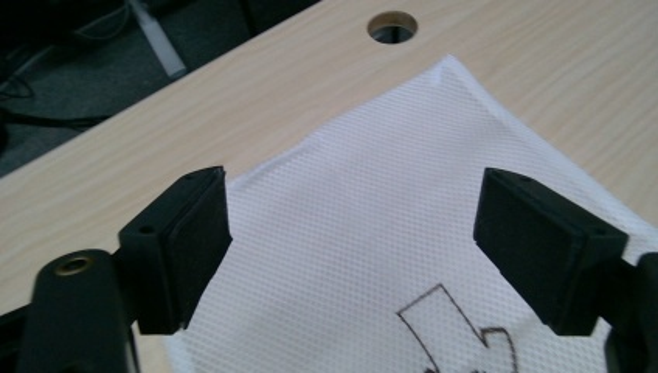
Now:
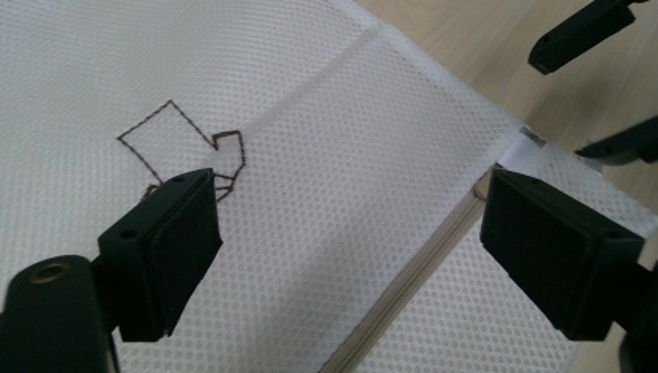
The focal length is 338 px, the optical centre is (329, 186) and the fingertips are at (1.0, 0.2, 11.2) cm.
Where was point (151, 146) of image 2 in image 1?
[427, 328]
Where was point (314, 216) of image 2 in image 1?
out of view
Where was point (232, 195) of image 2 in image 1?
out of view
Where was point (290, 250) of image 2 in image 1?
out of view
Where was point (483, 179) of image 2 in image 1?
out of view
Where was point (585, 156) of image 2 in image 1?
out of view
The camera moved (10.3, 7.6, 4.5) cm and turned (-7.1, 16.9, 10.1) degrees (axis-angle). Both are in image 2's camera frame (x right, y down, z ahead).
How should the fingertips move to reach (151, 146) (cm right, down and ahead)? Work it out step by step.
Same point in image 1: (427, 328)
Lens distortion: small
With the camera's turn undone = (427, 328) rotated by (7.1, -16.9, -10.1) degrees = (341, 266)
Disparity in x = 341 - 151 = 190 px
Pixels from centre = 341 - 329 = 12 px
Depth = (focal length * move right - pixels from centre * move ahead) / disparity = (338 * 10.3 - 12 * 4.5) / 190 = (3481.4 - 54) / 190 = 3427.4 / 190 = 18.0 cm
Right of the camera = (x - centre x) * depth / focal length = (151 - 329) * 18.0 / 338 = -9.5 cm
Down from the camera = (y - centre y) * depth / focal length = (146 - 186) * 18.0 / 338 = -2.1 cm
From the fingertips = (right, down, depth) - fingertips = (-9.5, -2.1, 18.0) - (1.0, 0.2, 11.2) = (-10.5, -2.3, 6.8) cm
Is that point where the fingertips would close? no
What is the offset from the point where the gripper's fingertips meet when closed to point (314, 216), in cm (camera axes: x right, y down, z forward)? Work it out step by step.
Same point in image 1: out of view, so can't triangulate
Depth by eye: about 17.4 cm
Right of the camera = (x - centre x) * depth / focal length = (314 - 329) * 17.4 / 338 = -0.8 cm
Down from the camera = (y - centre y) * depth / focal length = (216 - 186) * 17.4 / 338 = 1.5 cm
From the fingertips = (right, down, depth) - fingertips = (-0.8, 1.5, 17.4) - (1.0, 0.2, 11.2) = (-1.8, 1.3, 6.2) cm
Is that point where the fingertips would close? no
